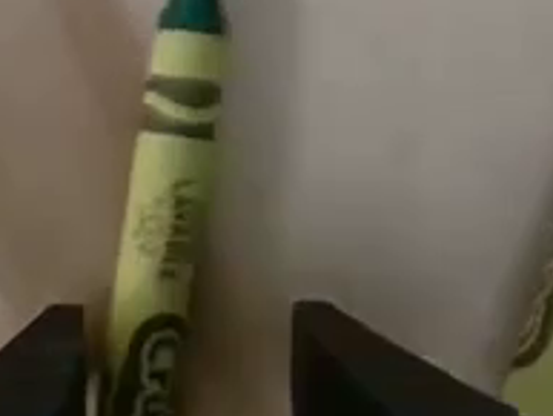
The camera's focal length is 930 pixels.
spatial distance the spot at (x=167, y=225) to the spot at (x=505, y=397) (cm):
4.5
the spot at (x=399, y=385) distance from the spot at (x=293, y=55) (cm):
4.4
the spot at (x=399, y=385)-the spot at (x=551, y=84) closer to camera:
spot at (x=399, y=385)
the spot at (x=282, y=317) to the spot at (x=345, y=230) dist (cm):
1.3
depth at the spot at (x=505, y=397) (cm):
11.4
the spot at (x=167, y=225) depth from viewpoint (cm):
10.3
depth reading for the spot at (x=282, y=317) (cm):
11.2
